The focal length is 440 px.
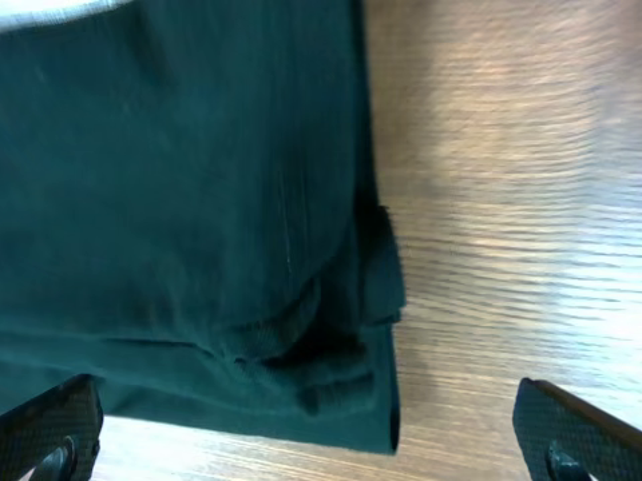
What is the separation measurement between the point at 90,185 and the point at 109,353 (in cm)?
8.2

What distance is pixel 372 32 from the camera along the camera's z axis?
121 millimetres

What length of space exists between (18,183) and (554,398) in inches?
7.84

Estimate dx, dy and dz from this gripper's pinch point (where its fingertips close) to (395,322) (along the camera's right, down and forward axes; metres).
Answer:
(0.029, -0.004, 0.068)

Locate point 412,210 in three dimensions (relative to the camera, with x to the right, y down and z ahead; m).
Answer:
(0.030, -0.010, 0.142)

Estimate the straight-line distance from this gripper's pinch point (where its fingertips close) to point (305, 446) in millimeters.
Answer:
135

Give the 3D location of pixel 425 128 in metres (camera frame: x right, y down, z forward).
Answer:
(0.031, -0.033, 0.129)

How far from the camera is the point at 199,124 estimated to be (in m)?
0.141

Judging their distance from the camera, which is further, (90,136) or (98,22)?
(90,136)

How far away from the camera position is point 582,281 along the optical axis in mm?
140

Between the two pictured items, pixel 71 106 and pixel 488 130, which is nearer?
pixel 488 130

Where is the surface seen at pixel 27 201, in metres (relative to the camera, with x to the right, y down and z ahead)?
(-0.123, -0.017, 0.178)

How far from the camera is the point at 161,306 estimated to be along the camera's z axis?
0.182 m

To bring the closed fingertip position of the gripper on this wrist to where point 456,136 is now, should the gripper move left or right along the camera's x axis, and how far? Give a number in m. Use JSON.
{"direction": "right", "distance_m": 0.041}

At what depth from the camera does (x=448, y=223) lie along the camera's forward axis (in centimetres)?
14.2

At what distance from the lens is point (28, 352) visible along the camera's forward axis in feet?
0.705

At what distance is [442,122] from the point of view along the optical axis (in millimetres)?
128

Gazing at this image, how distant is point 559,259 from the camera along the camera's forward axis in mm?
139

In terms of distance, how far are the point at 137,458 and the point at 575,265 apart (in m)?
0.252

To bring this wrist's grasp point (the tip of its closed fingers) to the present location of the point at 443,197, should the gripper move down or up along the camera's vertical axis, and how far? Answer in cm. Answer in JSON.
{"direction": "up", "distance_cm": 4.8}

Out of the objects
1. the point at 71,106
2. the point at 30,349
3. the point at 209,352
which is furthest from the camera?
the point at 30,349

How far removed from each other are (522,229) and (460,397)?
77 mm

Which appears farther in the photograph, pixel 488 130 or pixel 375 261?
pixel 375 261

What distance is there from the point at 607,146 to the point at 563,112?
1.6cm

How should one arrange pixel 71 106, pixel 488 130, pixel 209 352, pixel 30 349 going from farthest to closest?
pixel 30 349, pixel 209 352, pixel 71 106, pixel 488 130

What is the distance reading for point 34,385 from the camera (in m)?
0.232

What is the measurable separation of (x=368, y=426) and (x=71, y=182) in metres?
0.158
